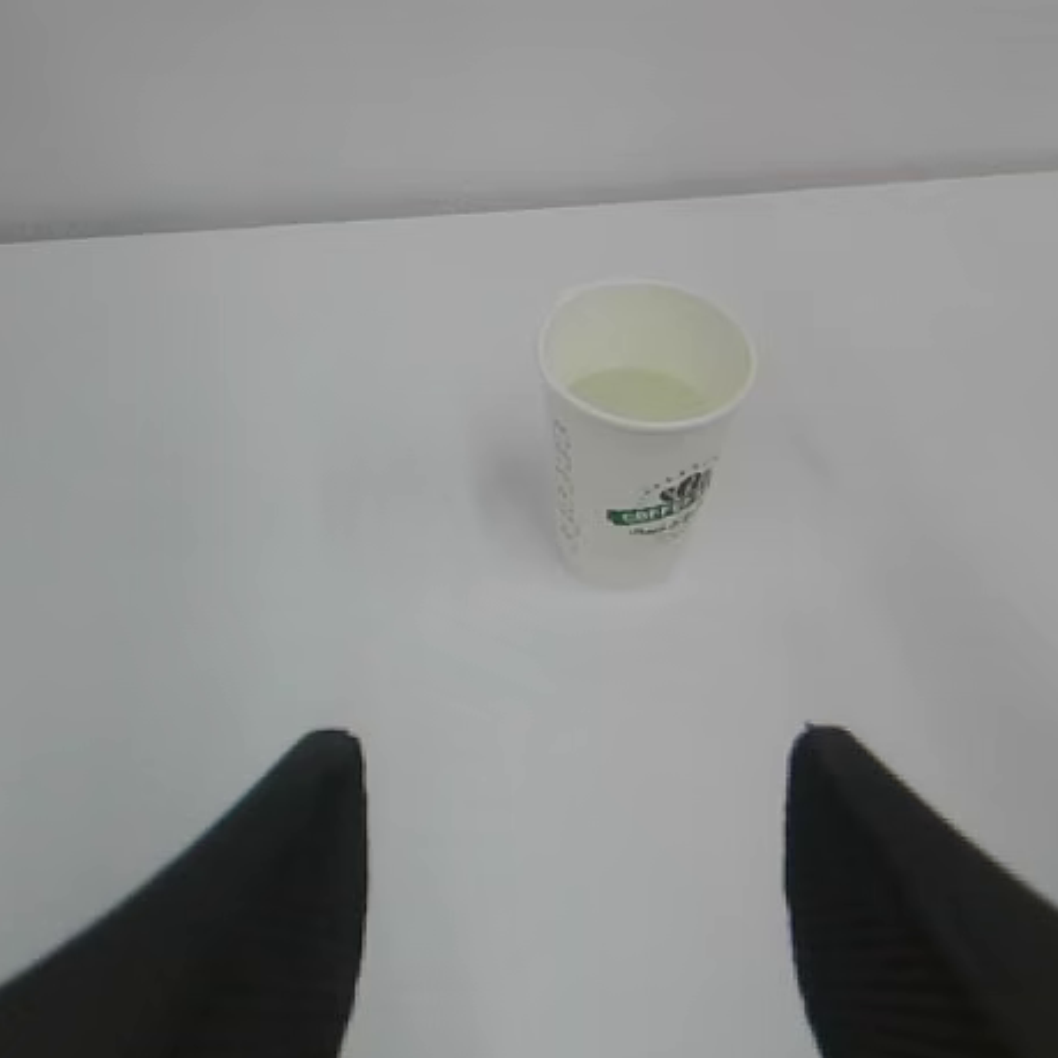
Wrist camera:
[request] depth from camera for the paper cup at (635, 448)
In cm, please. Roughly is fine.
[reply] It's about 41 centimetres away.
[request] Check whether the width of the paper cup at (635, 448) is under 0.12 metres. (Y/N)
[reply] Y
